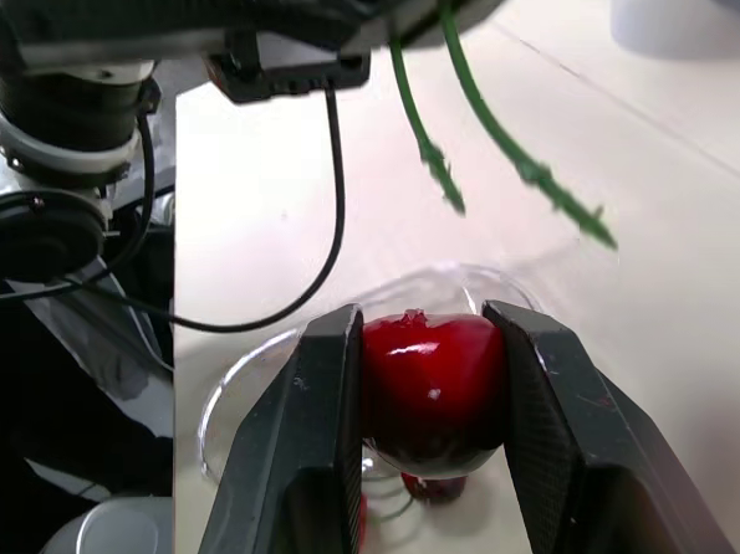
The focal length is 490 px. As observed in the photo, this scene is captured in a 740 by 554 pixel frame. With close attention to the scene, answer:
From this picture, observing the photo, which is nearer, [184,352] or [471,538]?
[471,538]

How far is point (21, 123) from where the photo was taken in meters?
0.22

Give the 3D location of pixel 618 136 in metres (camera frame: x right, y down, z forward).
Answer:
(0.182, -0.104, 0.352)

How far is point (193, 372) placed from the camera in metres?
0.32

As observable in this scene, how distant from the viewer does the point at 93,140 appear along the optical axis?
23.3 cm

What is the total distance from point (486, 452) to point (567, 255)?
23.8cm

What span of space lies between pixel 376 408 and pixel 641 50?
45.9cm

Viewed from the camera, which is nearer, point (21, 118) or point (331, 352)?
point (331, 352)

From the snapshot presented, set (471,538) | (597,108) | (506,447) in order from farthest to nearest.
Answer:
(597,108)
(471,538)
(506,447)

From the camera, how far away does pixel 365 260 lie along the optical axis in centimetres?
34.4

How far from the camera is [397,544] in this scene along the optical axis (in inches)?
8.55

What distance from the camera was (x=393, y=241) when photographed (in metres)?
0.35

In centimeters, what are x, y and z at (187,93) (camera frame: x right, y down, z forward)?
(-24.3, -24.3, 65.1)

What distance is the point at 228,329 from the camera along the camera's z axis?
338 millimetres

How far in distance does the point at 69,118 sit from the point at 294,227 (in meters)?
0.19

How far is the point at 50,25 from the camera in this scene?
0.09m

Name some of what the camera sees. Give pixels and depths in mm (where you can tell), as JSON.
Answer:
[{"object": "bare green stem", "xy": [530, 172]}, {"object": "red cherry", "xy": [427, 391], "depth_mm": 78}]

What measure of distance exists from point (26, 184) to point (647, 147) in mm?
374
